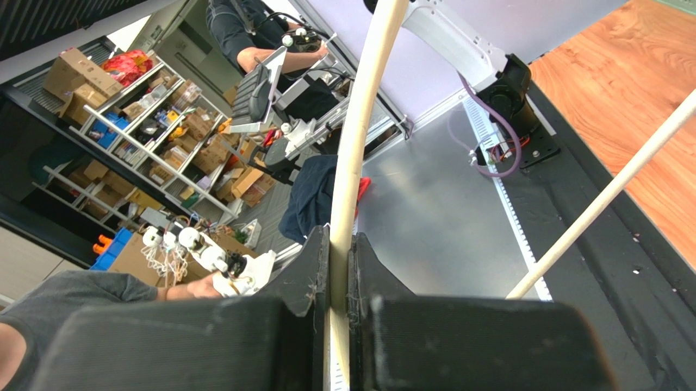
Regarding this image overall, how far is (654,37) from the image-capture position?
61.0cm

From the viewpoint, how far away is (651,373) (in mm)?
342

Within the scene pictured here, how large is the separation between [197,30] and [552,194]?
5.570 m

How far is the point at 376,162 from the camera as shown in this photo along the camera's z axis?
103.1cm

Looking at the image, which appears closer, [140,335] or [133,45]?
[140,335]

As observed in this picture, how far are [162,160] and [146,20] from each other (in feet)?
7.100

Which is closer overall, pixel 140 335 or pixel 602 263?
pixel 140 335

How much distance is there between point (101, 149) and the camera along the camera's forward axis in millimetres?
3944

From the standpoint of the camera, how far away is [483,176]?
0.681 m

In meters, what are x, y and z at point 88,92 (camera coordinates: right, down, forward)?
(-2.717, -1.092, 3.702)

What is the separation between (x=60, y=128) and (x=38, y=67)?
0.697m

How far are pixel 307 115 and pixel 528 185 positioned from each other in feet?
3.867

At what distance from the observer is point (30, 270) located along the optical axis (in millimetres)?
3250

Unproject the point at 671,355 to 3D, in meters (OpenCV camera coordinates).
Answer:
(0.322, 0.158, 0.342)

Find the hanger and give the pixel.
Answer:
[355,155]

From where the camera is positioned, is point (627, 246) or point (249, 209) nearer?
point (627, 246)

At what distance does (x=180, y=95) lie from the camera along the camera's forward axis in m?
4.615

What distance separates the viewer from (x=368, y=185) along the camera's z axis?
3.171 ft
